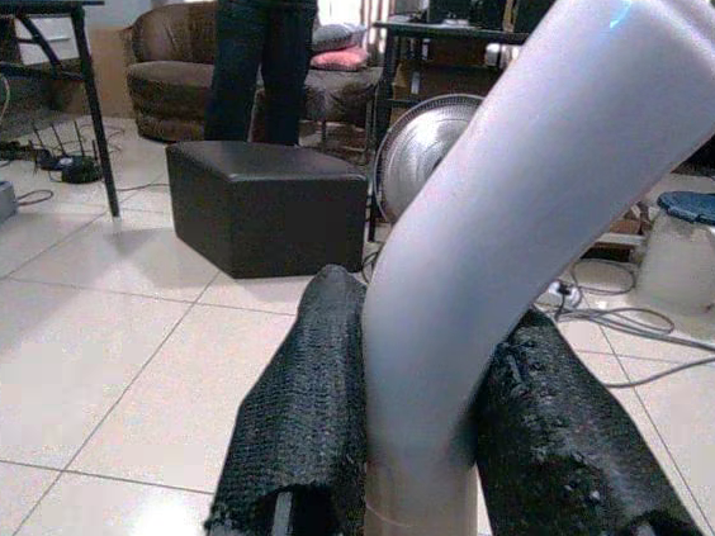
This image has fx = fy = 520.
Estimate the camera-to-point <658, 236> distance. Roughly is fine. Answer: 129 cm
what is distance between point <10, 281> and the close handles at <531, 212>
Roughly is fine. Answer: 147 cm
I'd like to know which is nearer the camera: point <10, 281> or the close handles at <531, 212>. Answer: The close handles at <531, 212>
